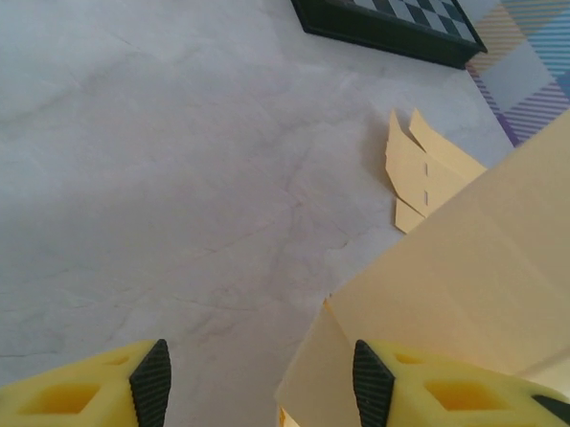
<question>how far sideways is the paper box @ [466, 283] from the tool tip
a. left by 5.5 centimeters
b. right by 5.5 centimeters</question>
<answer>b</answer>
<question>How far does the hand have to reach forward to get level with the paper box @ [466, 283]?</question>
<answer>1.4 centimeters.</answer>
